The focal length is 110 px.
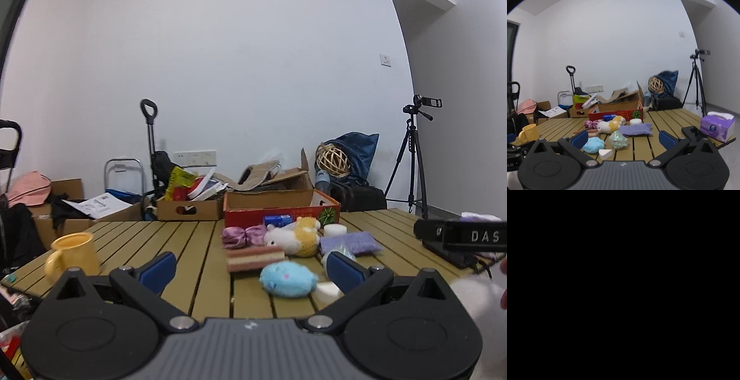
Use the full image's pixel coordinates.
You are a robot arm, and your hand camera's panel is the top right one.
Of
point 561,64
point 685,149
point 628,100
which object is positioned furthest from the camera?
point 561,64

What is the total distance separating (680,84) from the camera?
4.113ft

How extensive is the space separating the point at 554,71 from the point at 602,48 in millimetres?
818

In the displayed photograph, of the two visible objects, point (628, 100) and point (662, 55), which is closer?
point (628, 100)

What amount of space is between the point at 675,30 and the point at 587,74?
1.361 metres

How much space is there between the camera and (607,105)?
82.3cm

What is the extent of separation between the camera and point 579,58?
1.306 metres

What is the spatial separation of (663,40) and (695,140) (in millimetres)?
1325

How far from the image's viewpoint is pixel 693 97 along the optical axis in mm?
1259

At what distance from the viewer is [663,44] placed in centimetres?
117.7

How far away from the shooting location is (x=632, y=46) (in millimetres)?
1223

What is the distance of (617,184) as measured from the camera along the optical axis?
0.132 feet

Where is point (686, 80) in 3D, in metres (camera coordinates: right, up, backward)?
(0.825, 0.334, -1.233)

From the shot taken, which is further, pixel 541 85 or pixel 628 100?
pixel 541 85

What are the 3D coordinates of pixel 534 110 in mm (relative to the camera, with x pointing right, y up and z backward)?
(-1400, -80, -1268)

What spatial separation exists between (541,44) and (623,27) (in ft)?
4.795

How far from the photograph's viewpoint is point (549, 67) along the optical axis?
4.450ft
